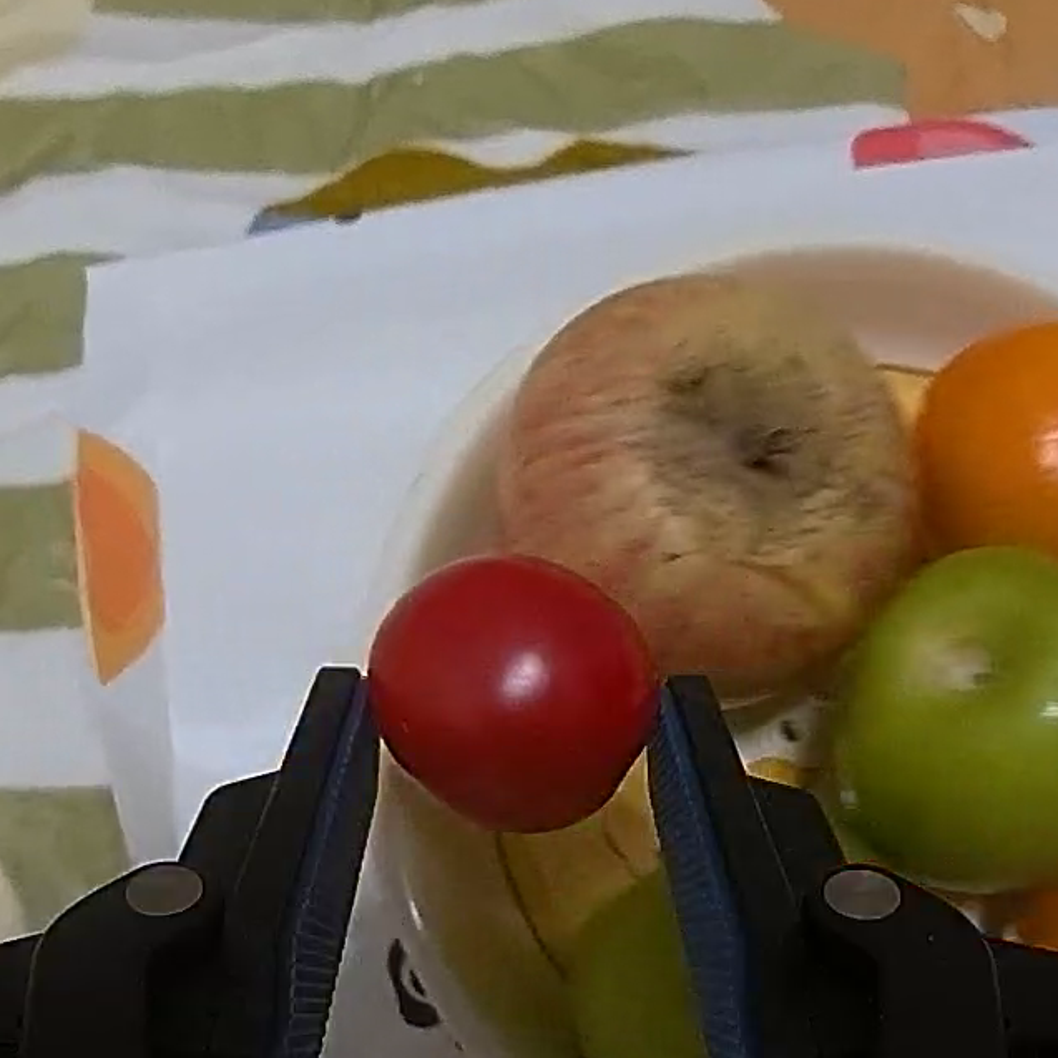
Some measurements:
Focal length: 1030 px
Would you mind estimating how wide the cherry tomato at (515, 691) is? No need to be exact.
About 3 cm

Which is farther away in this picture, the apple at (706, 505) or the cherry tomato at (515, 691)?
The apple

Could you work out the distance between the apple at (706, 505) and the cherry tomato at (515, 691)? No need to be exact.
About 5 cm

